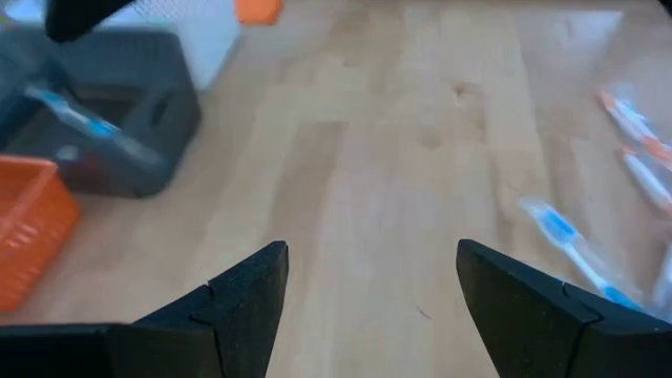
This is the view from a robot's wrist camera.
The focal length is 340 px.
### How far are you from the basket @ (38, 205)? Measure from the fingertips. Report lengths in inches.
10.6

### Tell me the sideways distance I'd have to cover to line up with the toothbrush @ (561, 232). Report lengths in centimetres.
right: 15.9

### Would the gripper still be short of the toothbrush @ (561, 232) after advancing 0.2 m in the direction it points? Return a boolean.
false

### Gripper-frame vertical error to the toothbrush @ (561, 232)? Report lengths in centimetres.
down: 6.2

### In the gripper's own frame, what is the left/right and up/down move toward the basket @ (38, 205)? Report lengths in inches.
left: 9.1, then down: 1.5

